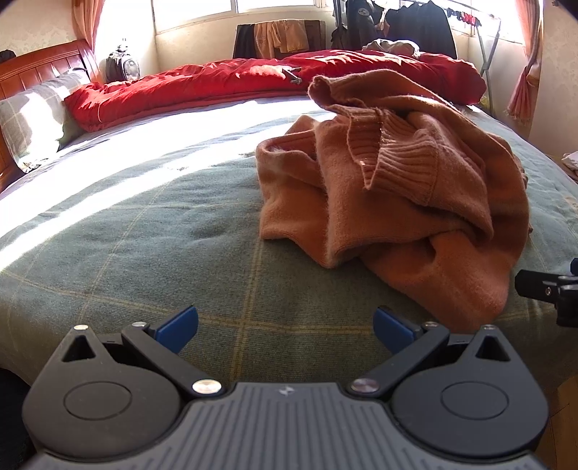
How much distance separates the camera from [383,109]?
0.218 m

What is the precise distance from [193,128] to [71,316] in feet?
1.719

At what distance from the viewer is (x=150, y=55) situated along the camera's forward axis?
1.857 metres

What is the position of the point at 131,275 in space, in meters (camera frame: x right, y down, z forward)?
(-0.146, 0.029, 0.223)

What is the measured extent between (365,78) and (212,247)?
0.737 ft

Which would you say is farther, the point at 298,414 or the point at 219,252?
the point at 219,252

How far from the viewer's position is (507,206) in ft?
0.608

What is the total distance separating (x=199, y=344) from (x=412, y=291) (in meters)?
0.155

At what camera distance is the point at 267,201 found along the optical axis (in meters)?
0.275

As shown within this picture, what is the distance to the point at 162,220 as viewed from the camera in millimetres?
287

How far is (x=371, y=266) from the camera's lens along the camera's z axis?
0.661ft

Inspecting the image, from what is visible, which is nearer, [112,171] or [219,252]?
[219,252]

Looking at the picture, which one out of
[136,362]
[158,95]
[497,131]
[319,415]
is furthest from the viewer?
[158,95]

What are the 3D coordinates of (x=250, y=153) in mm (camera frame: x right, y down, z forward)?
(-56, -145, 413)

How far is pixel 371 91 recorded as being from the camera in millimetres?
229

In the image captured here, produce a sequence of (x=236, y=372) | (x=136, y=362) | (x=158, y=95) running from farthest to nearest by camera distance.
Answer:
(x=158, y=95) > (x=236, y=372) > (x=136, y=362)

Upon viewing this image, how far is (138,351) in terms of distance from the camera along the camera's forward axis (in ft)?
0.236

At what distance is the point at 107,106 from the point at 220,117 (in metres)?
0.625

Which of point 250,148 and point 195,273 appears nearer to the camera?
point 195,273

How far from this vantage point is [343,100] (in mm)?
222

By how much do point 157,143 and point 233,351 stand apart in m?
0.520

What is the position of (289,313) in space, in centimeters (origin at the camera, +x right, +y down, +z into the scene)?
(0.3, 5.2, 19.6)

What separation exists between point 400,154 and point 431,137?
0.104 feet
